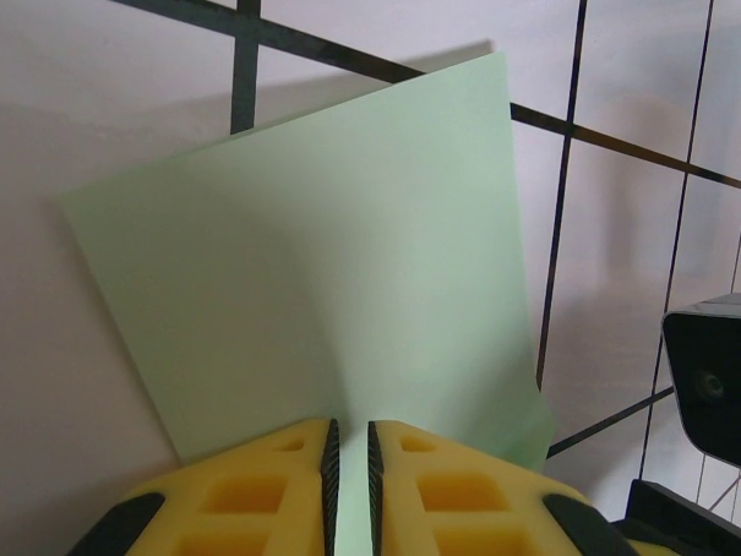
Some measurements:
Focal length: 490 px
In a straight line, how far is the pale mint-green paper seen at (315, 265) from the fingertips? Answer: About 3.5 cm.
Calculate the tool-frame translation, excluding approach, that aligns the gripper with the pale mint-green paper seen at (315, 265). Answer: 0.7 cm to the left / 3.3 cm up.
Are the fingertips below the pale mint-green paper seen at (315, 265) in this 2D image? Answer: Yes.
